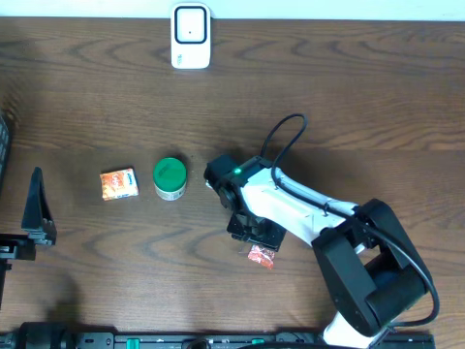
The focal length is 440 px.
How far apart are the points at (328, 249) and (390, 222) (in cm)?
7.7
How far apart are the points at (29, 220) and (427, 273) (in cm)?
42.5
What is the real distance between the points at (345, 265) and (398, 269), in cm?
6.7
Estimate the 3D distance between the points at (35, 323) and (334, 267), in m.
0.490
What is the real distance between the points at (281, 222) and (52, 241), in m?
0.297
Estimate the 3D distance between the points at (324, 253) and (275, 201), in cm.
12.6
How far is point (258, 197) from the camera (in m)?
0.612
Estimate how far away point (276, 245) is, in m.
0.785
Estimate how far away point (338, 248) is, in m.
0.462
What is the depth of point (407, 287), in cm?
47.1
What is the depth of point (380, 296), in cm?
46.7
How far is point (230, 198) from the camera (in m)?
0.664
